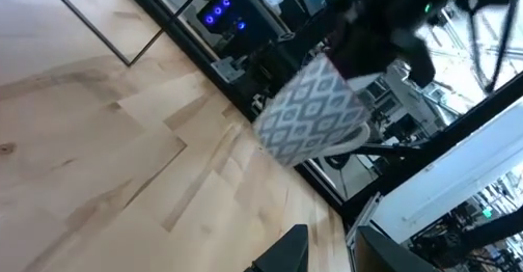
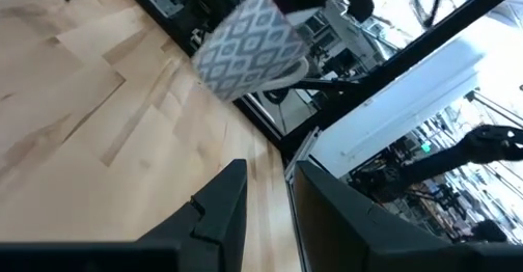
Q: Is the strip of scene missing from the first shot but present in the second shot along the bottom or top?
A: Bottom
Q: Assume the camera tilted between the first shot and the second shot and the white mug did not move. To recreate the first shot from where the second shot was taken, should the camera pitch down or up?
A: Up
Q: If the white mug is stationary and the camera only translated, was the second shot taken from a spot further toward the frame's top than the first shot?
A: No
